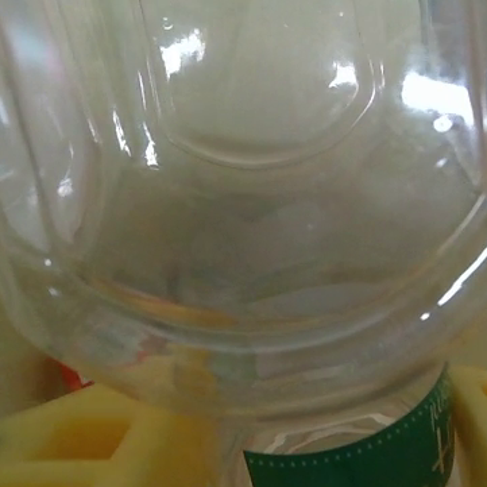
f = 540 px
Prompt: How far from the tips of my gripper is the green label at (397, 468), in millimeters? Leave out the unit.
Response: 26

